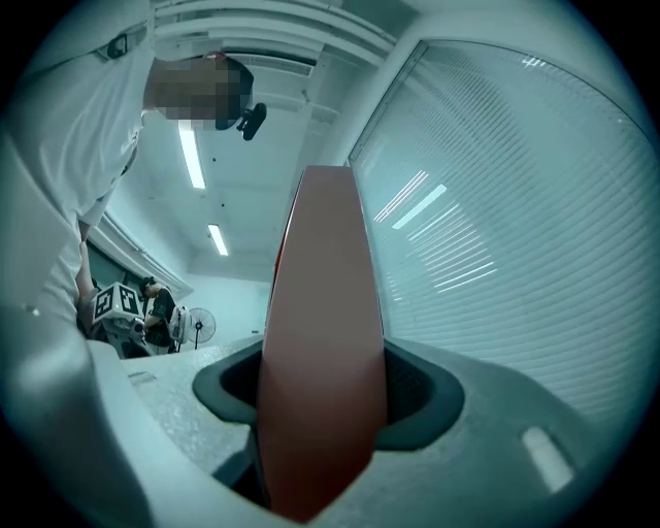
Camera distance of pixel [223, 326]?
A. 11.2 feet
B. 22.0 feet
A. 11.2 feet
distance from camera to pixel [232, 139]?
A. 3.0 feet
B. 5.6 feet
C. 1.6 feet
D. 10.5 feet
B. 5.6 feet
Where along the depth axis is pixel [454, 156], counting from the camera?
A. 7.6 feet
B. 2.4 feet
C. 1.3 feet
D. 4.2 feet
C. 1.3 feet
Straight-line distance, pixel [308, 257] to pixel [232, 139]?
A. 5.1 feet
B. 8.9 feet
B. 8.9 feet
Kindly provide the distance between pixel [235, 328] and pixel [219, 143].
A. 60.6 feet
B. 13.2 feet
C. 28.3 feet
B. 13.2 feet
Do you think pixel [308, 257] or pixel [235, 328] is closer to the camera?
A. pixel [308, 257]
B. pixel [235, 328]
A. pixel [308, 257]
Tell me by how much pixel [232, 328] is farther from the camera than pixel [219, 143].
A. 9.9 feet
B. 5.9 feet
B. 5.9 feet
